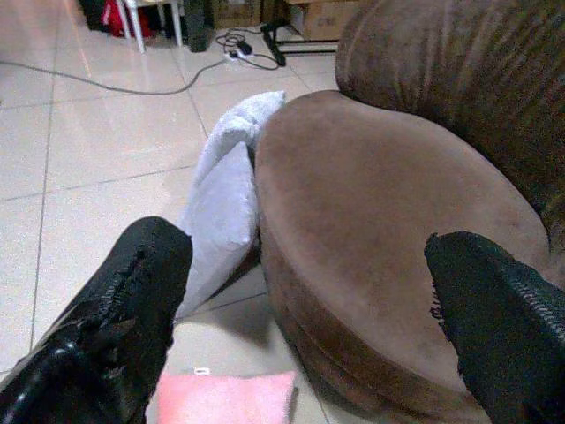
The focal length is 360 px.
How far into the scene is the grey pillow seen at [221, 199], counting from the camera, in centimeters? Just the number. 70.6
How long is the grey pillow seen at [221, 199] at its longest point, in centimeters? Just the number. 32.3
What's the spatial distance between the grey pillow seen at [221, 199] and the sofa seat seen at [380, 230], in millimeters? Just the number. 310
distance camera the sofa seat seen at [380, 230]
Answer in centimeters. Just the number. 58.0
